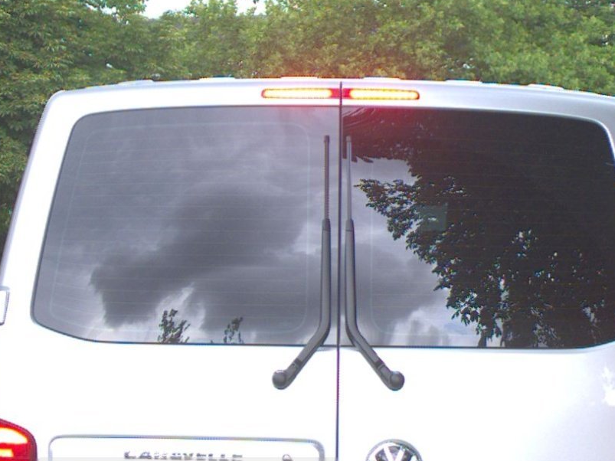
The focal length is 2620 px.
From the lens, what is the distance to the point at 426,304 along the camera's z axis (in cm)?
609

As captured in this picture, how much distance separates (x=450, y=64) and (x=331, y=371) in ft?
240

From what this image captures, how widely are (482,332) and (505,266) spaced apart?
169mm

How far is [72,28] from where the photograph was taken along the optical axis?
1858 inches

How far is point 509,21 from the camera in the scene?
7833cm

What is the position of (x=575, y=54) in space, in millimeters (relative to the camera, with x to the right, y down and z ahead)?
(8168, -5326, 80163)

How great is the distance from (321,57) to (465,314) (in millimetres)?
73623

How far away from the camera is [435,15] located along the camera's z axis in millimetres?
78961

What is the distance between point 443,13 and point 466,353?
72995 millimetres

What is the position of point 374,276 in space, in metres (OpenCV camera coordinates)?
(0.16, 0.11, 6.19)

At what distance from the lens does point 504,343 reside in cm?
608

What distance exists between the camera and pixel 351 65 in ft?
259

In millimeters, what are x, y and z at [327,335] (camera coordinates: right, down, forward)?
(47, 247, 6176)

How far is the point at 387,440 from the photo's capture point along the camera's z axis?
6.08 meters

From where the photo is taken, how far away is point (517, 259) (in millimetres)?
6201

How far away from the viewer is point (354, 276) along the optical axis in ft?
20.2
